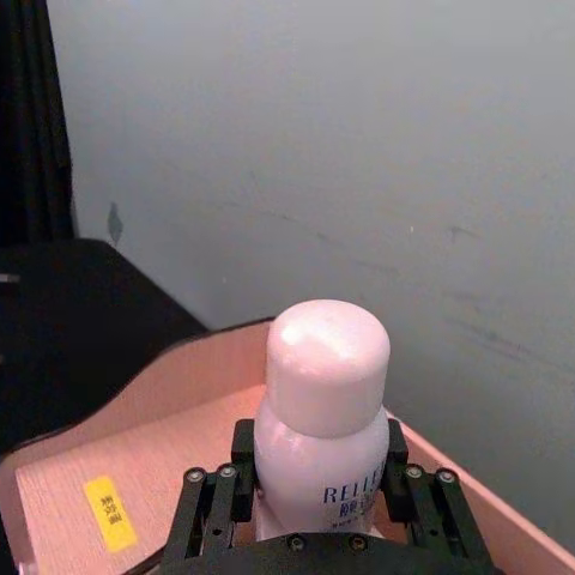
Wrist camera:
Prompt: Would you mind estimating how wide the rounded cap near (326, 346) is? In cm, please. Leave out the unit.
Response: 3.1

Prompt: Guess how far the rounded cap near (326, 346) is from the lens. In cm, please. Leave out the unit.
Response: 12.0

